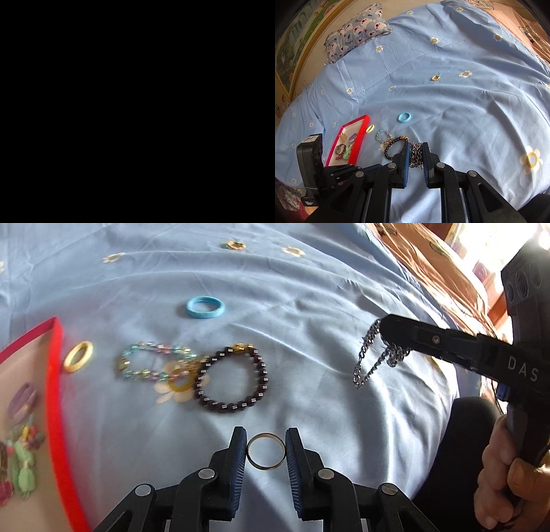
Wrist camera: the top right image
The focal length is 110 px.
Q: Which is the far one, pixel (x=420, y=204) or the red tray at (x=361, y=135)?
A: The red tray at (x=361, y=135), I'd say.
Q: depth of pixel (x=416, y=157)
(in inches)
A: Around 4.3 in.
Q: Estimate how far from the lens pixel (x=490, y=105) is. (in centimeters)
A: 18.2 cm from the camera.
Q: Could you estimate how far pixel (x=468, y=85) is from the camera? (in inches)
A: Estimated at 9.7 in.
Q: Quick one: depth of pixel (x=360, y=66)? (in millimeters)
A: It's 549 mm away.
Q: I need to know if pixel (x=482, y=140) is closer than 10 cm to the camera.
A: No
